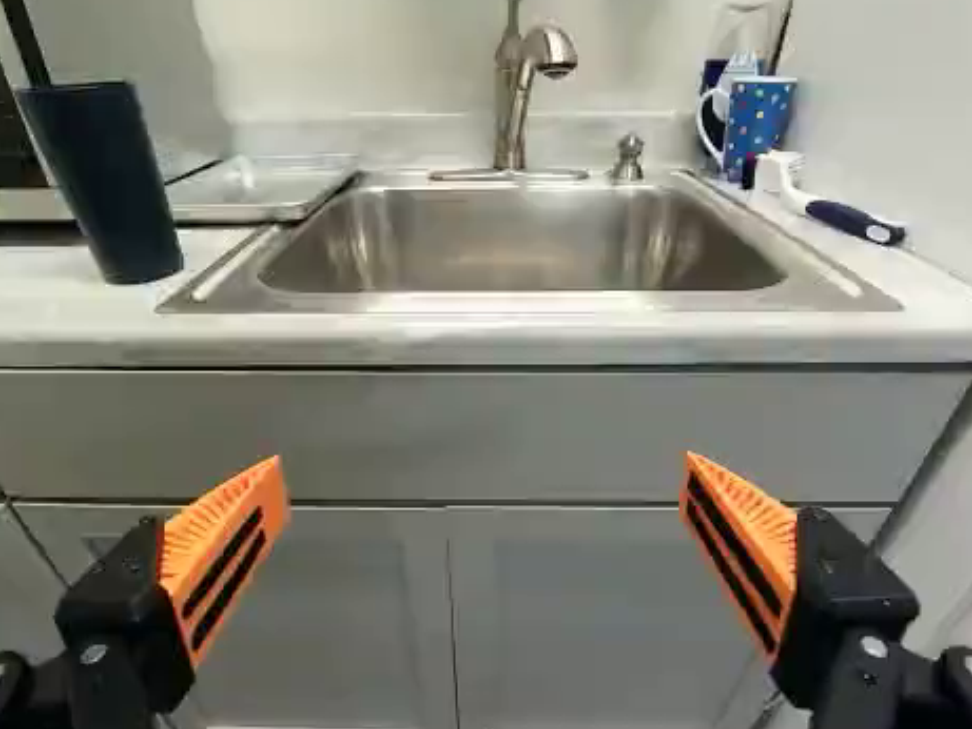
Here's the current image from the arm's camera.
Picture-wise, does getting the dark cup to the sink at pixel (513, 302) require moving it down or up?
Down.

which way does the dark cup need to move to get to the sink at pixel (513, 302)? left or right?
Right.

